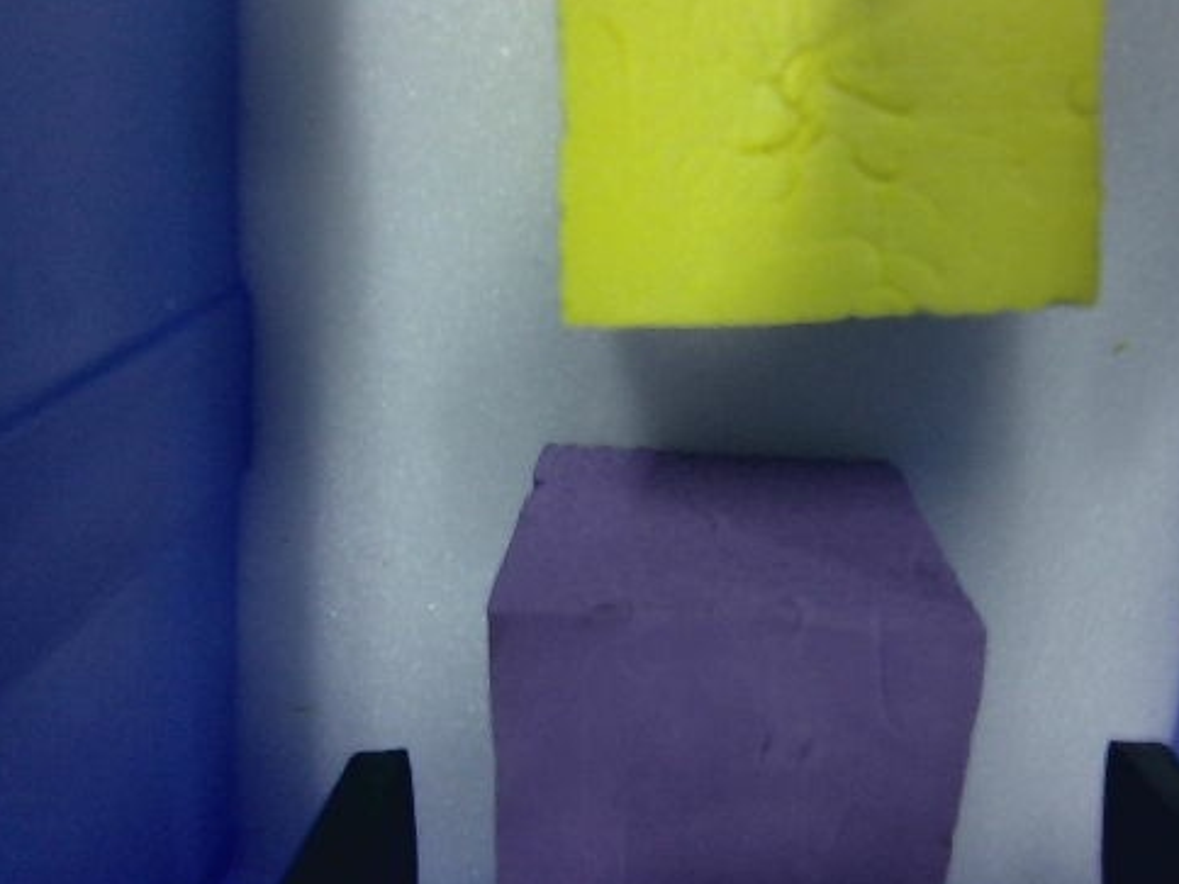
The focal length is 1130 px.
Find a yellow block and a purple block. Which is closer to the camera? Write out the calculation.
Yellow block: at (827, 54), depth ≈ 11.9 cm
Purple block: at (729, 709), depth ≈ 14.2 cm
Compare the depths: 11.9 < 14.2
Closer to the camera: yellow block
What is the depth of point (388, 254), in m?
0.19
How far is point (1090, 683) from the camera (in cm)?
20.5
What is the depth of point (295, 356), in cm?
19.1
